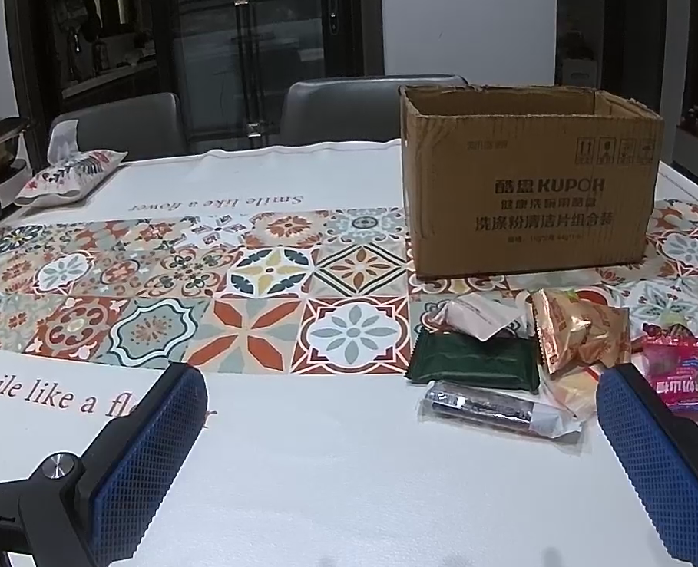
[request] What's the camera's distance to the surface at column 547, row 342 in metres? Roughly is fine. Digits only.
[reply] 0.31
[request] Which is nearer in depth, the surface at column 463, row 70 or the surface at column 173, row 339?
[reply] surface at column 173, row 339
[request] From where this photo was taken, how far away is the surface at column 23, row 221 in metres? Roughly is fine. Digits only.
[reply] 0.67
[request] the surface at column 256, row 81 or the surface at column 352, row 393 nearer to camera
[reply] surface at column 352, row 393
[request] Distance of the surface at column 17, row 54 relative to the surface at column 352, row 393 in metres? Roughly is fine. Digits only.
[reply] 2.10
